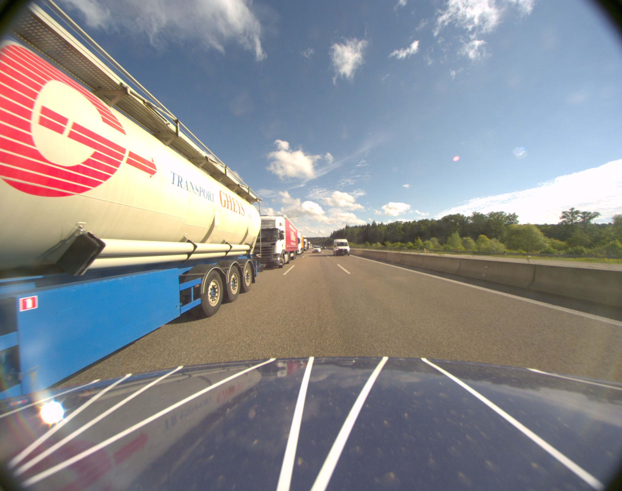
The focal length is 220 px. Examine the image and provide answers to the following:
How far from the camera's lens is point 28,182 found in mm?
1782

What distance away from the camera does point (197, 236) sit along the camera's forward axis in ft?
15.1

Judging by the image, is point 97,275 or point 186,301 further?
point 186,301

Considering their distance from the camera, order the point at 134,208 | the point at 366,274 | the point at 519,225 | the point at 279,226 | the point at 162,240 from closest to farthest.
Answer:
the point at 134,208, the point at 162,240, the point at 366,274, the point at 279,226, the point at 519,225

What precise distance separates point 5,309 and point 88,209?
3.74 ft

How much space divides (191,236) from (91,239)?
1.88m

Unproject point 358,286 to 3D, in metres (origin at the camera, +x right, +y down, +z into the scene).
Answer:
(1.90, 1.58, 8.92)

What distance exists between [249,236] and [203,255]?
131 inches

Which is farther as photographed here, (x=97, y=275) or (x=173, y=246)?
(x=173, y=246)

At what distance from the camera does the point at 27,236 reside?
191cm

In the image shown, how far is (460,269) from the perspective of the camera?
33.9 ft

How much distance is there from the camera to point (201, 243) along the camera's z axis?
193 inches

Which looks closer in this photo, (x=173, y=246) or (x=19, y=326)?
(x=19, y=326)

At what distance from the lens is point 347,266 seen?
1714 cm

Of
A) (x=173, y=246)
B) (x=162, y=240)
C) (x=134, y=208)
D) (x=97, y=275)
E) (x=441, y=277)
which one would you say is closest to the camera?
(x=97, y=275)

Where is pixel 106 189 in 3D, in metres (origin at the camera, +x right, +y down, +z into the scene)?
(-2.28, -0.65, 2.42)

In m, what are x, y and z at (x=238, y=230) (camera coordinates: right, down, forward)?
(-2.26, -0.55, 6.72)

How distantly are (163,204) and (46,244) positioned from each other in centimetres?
143

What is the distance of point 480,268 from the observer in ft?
29.8

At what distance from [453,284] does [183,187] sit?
9.80m

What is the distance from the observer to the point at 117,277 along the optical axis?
2785 mm

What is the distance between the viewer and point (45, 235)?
2.03 meters

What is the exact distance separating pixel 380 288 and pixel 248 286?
4.97 metres
